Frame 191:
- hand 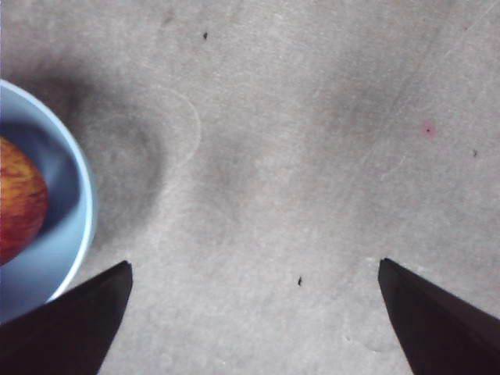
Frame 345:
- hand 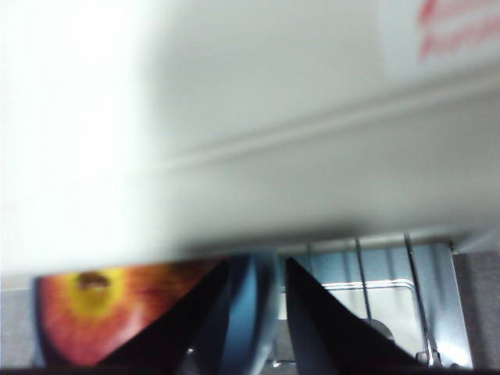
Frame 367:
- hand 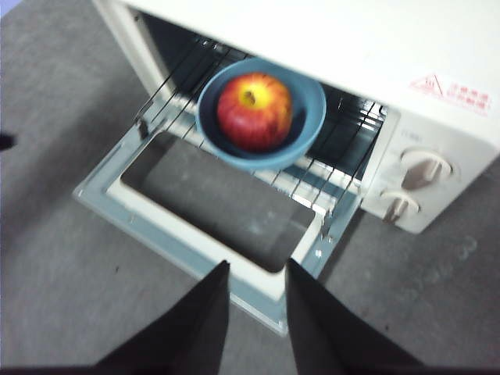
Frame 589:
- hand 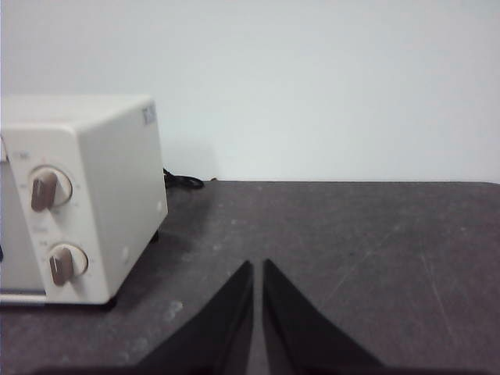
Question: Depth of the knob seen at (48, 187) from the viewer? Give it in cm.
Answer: roughly 29.0 cm

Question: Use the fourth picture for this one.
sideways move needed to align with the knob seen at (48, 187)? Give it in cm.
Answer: 17.0 cm to the left

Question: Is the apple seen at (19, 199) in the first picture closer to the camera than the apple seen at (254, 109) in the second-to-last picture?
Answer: yes

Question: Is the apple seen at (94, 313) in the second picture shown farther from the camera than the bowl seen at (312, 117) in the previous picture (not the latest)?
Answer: no

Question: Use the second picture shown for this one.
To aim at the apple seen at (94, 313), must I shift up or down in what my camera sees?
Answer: down

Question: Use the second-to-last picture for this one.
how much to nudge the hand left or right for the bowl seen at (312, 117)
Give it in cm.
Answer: 5.1 cm to the right

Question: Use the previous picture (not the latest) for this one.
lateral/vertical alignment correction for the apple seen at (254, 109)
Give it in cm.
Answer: 0.2 cm to the left, 2.4 cm up

